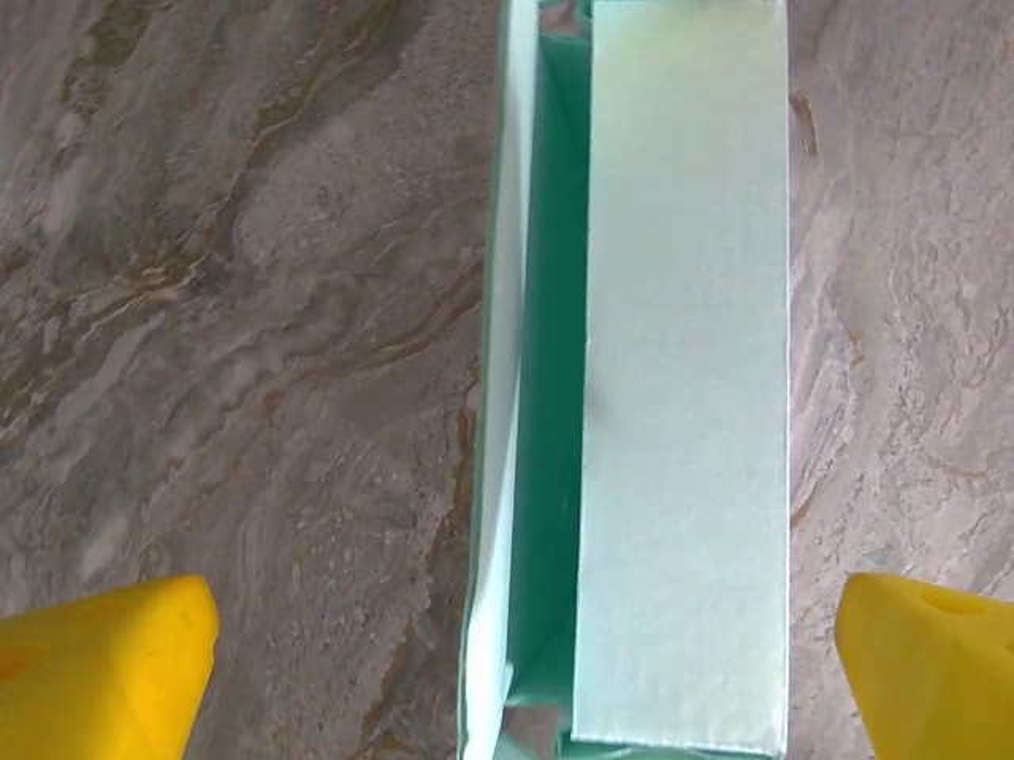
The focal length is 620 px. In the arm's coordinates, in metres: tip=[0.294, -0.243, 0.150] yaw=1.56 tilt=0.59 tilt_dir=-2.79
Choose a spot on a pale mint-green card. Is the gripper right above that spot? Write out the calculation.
Pale mint-green card: at (628, 610)
Where the gripper would land: (607, 515)
Gap right in the image ≈ 0.014 m
Gap up in the image ≈ -0.004 m
Image right, in the arm's axes = (cos(yaw), sin(yaw)) = (cos(1.56), sin(1.56)) = (0.011, 1.000)
Image up, in the arm's axes = (-sin(yaw), cos(yaw)) = (-1.000, 0.011)
Move = gap right × image right + gap up × image up = 0.014 × (0.011, 1.000) + (-0.004) × (-1.000, 0.011) = (0.004, 0.014) m
New position = tip + move = (0.294, -0.243) + (0.004, 0.014) = (0.298, -0.229) m
Distance to move = √(0.004² + 0.014²) = 0.015 m
Lined up (within 0.02 m)? 0.015 < 0.02, so yes
